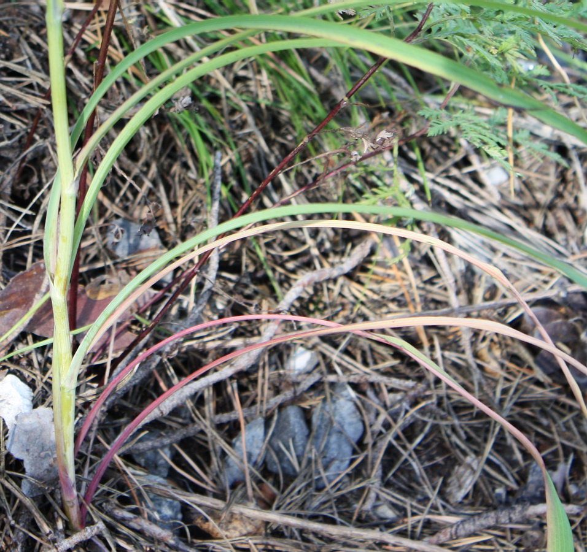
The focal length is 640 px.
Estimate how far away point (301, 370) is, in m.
0.202
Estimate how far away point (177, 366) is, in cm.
19.3
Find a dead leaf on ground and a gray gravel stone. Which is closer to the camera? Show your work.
Dead leaf on ground: at (227, 524), depth ≈ 17.4 cm
Gray gravel stone: at (335, 433), depth ≈ 19.6 cm
Depths: 17.4 < 19.6
Closer: dead leaf on ground
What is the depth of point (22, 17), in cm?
20.2
